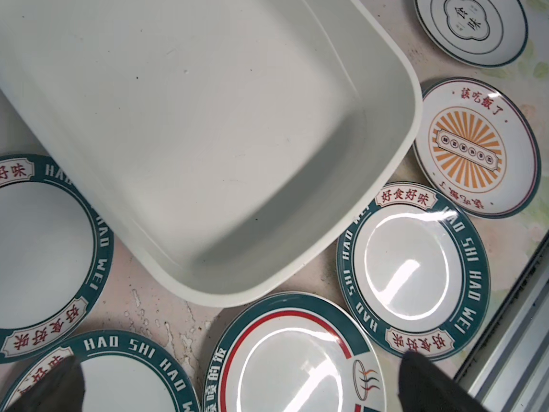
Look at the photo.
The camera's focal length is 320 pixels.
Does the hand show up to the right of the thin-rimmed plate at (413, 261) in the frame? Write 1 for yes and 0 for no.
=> 0
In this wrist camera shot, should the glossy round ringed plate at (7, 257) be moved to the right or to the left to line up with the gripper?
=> Right.
